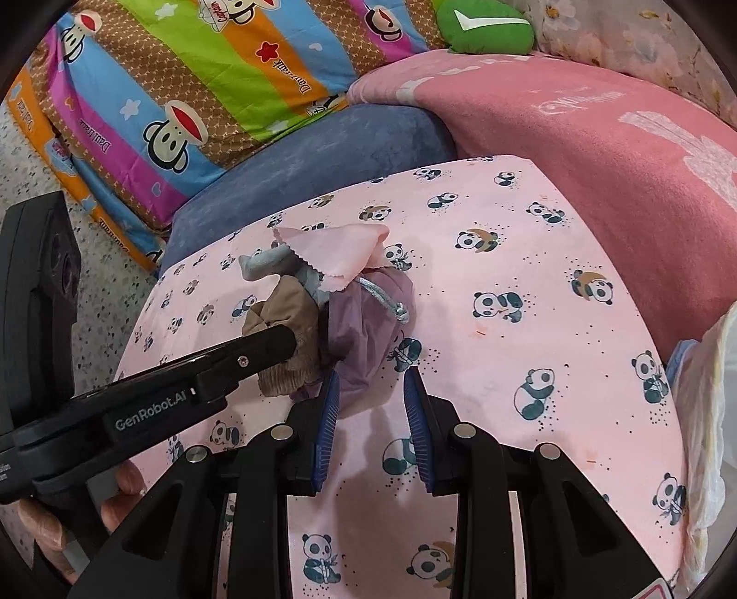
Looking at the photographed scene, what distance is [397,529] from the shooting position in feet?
0.395

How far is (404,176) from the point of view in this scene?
1.062 feet

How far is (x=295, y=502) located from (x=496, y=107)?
528mm

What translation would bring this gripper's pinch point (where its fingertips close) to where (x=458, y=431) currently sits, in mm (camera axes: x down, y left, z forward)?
(-1, -25, -53)

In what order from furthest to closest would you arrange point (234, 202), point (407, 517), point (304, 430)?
point (234, 202), point (407, 517), point (304, 430)

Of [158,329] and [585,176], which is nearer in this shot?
[585,176]

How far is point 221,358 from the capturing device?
0.339 feet

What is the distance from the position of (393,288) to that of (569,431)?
140 mm

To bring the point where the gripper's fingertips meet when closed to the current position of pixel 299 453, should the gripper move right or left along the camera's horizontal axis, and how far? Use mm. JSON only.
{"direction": "left", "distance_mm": 22}

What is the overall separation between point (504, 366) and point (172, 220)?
3.167ft

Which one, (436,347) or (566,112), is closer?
(436,347)

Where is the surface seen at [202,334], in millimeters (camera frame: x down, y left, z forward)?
(27, 188, 281)

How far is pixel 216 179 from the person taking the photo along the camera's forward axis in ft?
2.384

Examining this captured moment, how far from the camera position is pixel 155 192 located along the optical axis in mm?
623

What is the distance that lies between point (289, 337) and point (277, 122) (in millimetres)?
847

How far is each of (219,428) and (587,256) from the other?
0.326 metres

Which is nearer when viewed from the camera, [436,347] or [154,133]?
[436,347]

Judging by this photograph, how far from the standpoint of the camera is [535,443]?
123 mm

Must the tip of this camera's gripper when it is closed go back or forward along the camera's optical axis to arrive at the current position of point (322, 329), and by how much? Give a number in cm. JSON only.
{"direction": "forward", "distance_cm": 3.0}

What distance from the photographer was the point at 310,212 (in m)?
0.343

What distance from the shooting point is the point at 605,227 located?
10.28 inches

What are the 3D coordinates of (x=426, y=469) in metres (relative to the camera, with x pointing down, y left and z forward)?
(0.048, -0.017, 0.075)

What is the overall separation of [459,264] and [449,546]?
191mm

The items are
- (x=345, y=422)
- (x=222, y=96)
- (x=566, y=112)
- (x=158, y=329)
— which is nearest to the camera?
(x=345, y=422)

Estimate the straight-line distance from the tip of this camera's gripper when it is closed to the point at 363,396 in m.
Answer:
0.051

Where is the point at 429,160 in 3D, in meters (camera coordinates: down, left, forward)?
(-0.336, -0.134, 0.571)

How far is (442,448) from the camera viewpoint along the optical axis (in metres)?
0.075
